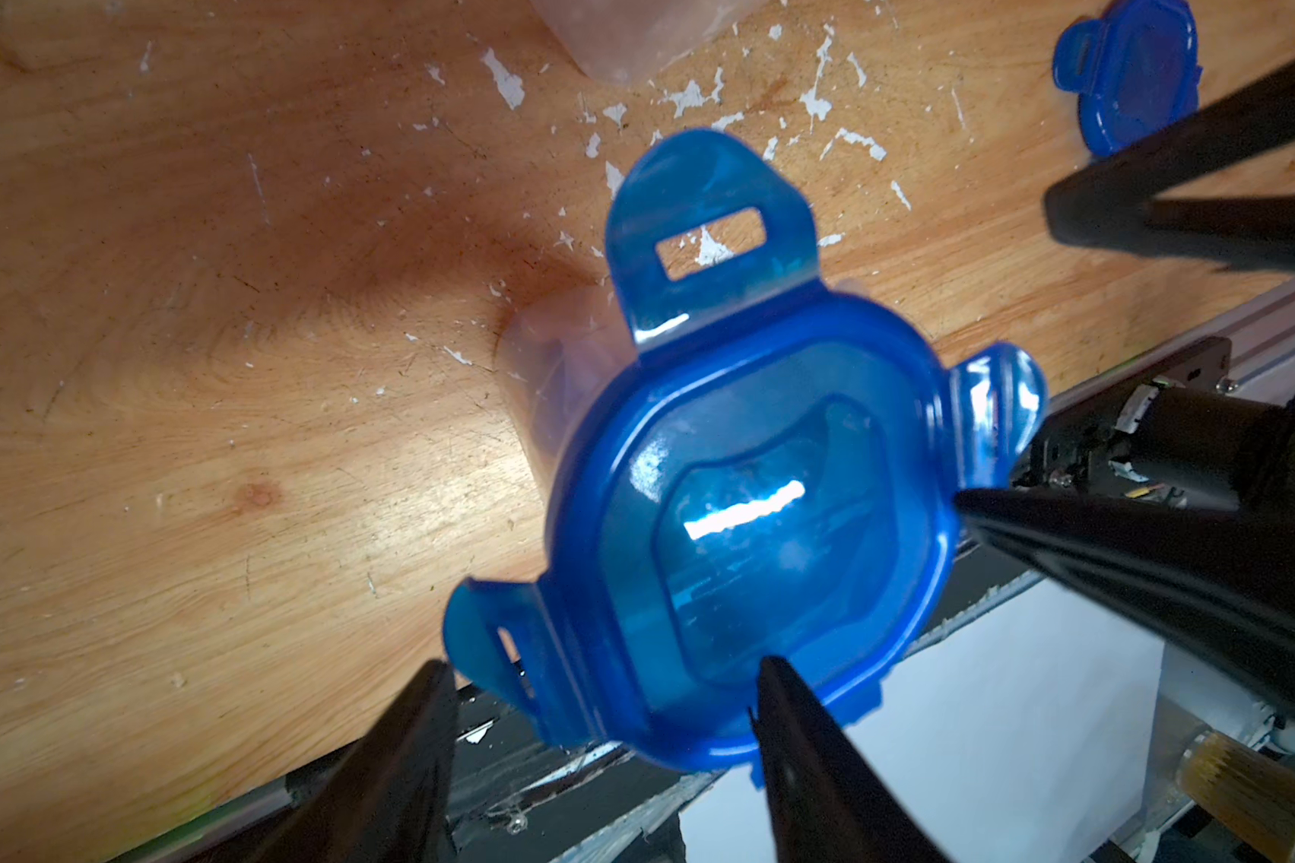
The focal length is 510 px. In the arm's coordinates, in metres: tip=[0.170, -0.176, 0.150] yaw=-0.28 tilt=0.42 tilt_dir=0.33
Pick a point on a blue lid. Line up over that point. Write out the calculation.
Blue lid: at (1125, 60)
Going straight down, the gripper lands at: (493, 445)
Offset right in the picture ≈ 0.353 m
Offset up in the picture ≈ 0.171 m
Picture right, in the arm's axes = (cos(yaw), sin(yaw)) = (cos(-0.28), sin(-0.28)) = (0.961, -0.276)
Picture up, in the arm's axes = (-sin(yaw), cos(yaw)) = (0.276, 0.961)
Move = offset right × picture right + offset up × picture up = 0.353 × (0.961, -0.276) + 0.171 × (0.276, 0.961) = (0.386, 0.067) m
Target = tip + move = (0.170, -0.176) + (0.386, 0.067) = (0.556, -0.109) m
Distance to move = √(0.386² + 0.067²) = 0.392 m
Lined up before moving (within 0.02 m)? 0.392 ≥ 0.02, so no
